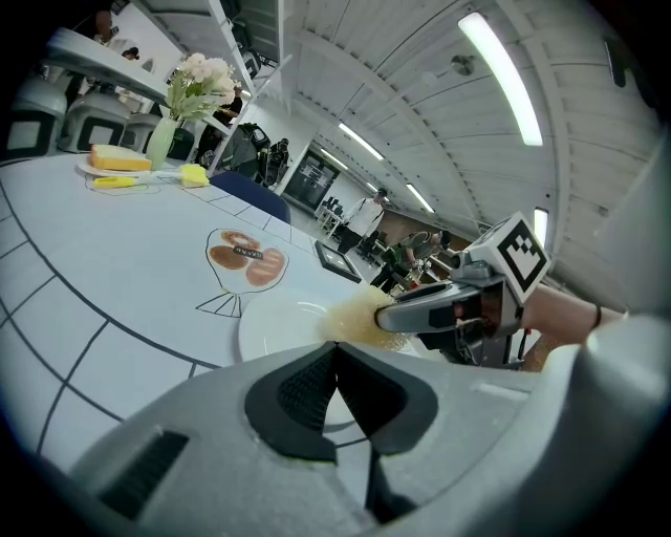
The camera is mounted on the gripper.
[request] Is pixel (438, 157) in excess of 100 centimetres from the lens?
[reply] yes
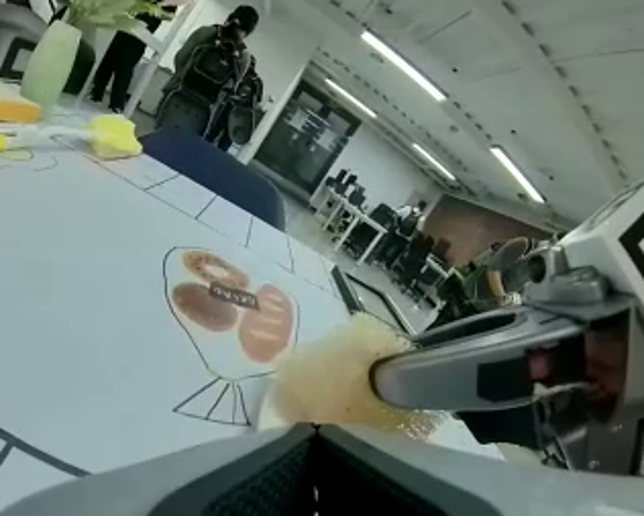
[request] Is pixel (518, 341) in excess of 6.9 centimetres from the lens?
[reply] yes
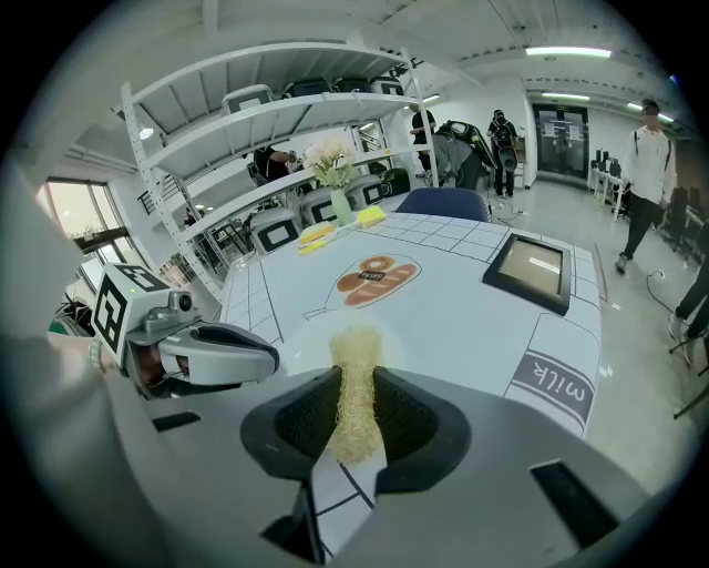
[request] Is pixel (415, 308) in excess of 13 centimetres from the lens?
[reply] yes
